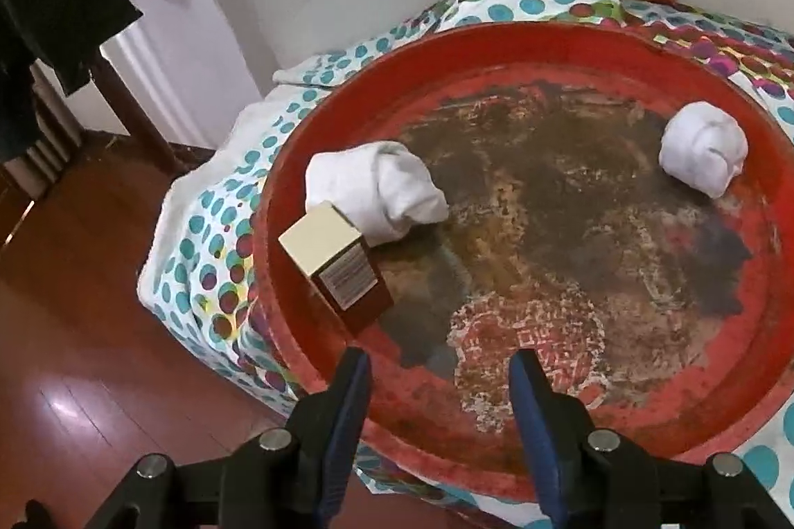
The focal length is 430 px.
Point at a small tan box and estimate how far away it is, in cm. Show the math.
Location: (328, 249)
Opposite edges: (314, 287), (367, 245)
Apparent size = sqrt((367 - 314)^2 + (287 - 245)^2) = 68 px
True size: about 2.8 cm
Distance = focal length * true size / apparent size = 430 * 2.8 / 68 = 17.7 cm
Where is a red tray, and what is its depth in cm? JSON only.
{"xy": [678, 309], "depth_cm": 18.9}
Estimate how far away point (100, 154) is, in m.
1.624
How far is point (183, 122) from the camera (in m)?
1.144
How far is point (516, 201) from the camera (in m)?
0.245
